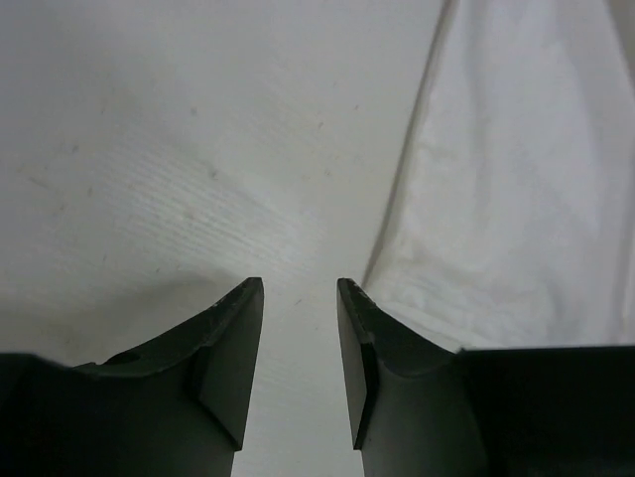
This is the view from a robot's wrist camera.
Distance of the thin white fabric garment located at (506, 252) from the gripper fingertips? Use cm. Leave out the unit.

23.7

